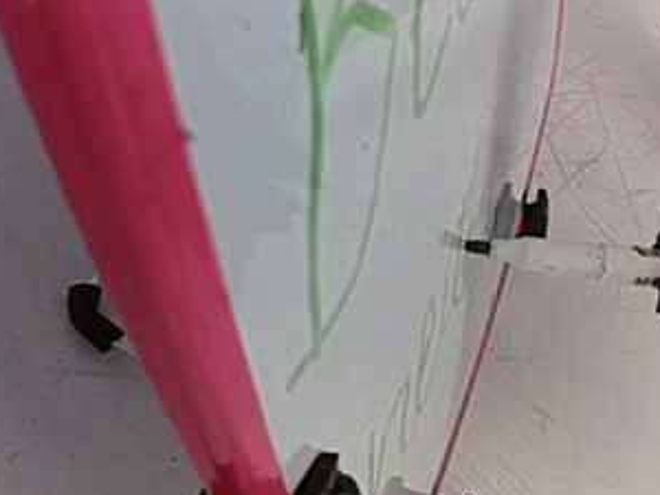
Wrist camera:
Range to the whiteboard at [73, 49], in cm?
4.0 centimeters

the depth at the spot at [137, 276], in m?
0.053 meters

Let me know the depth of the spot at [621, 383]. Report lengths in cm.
37.7 centimeters

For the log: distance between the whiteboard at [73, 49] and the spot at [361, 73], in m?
0.049 meters

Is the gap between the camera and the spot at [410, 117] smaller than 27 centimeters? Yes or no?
yes

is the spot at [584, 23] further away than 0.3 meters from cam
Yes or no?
yes

